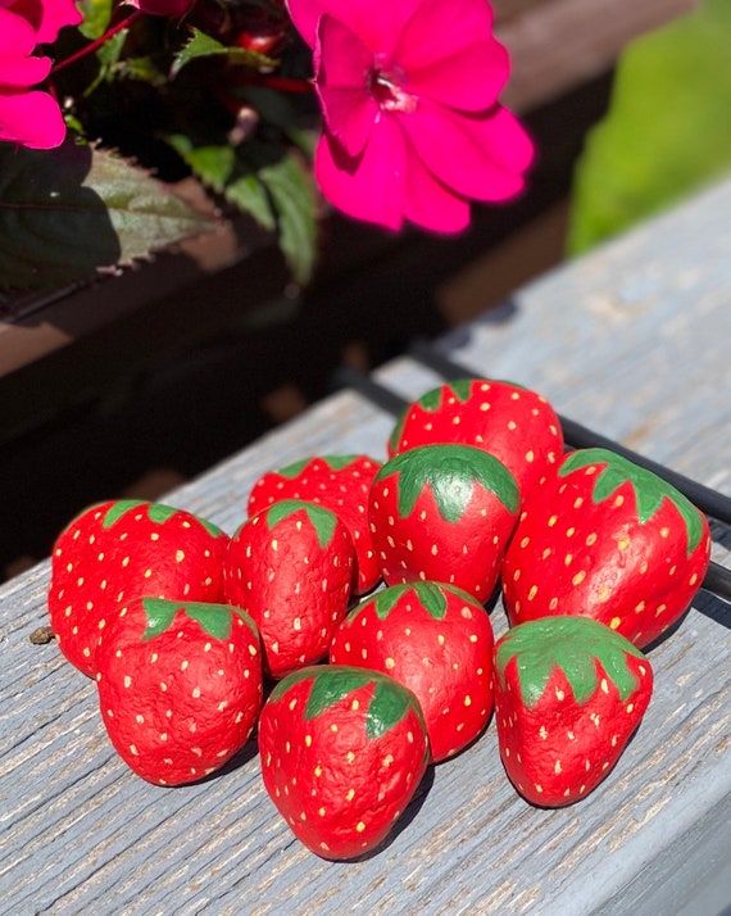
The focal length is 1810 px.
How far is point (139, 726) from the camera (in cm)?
35.1
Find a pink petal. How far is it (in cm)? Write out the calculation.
Pixel: (344, 84)
Opposite edges: (331, 17), (357, 154)
Size in pixels = √((357 - 331)² + (154 - 17)²) = 139 px
Physical size ≈ 3.0 cm
Distance = focal length × physical size / size in pixels = 1810 × 3.0 / 139 = 39.1 cm
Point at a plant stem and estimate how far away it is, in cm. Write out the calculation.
Pixel: (96, 42)
Opposite edges: (51, 73), (141, 12)
Size in pixels = √((141 - 51)² + (73 - 12)²) = 109 px
Physical size ≈ 2.4 cm
Distance = focal length × physical size / size in pixels = 1810 × 2.4 / 109 = 39.9 cm
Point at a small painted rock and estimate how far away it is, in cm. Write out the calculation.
Pixel: (605, 549)
Opposite edges: (511, 547), (708, 549)
Size in pixels = √((708 - 511)² + (549 - 547)²) = 197 px
Physical size ≈ 4.0 cm
Distance = focal length × physical size / size in pixels = 1810 × 4.0 / 197 = 36.8 cm
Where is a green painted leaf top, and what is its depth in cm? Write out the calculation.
Pixel: (567, 657)
Opposite edges: (498, 652), (644, 657)
Size in pixels = √((644 - 498)² + (657 - 652)²) = 146 px
Physical size ≈ 2.8 cm
Distance = focal length × physical size / size in pixels = 1810 × 2.8 / 146 = 34.7 cm
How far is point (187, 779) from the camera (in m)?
0.365
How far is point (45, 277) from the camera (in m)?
0.423
